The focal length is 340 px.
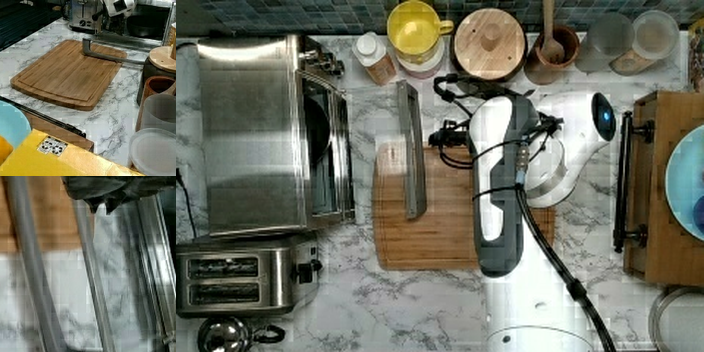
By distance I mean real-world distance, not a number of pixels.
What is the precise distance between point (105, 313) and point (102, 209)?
0.184 metres

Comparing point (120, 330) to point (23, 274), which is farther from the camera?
point (120, 330)

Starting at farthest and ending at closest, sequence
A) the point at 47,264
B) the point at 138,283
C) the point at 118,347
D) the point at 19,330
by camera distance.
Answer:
the point at 138,283, the point at 118,347, the point at 47,264, the point at 19,330

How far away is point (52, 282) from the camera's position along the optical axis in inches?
13.76

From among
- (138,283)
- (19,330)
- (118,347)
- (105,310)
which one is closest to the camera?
(105,310)

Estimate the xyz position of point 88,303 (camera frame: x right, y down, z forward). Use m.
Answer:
(0.000, 0.044, 0.383)

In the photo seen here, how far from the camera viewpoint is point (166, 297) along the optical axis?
42.1 centimetres

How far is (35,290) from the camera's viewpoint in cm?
28.7

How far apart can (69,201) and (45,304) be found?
0.123 meters

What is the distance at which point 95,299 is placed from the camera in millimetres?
272

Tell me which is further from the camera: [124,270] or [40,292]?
[124,270]

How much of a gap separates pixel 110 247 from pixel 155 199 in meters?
0.078

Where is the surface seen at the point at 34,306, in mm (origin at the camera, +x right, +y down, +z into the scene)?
(-46, 37, 289)

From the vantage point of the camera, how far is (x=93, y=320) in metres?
0.385

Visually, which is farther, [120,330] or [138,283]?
[138,283]

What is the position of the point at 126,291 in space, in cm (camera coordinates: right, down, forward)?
(4.8, 3.4, 43.5)

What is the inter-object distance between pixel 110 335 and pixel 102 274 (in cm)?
13.7

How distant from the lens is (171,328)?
1.377 ft

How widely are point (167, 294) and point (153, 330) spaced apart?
2.67 inches

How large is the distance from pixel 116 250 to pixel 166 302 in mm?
86

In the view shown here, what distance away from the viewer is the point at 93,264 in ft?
0.894

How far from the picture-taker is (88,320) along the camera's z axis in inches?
14.97

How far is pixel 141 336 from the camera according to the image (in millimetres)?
443
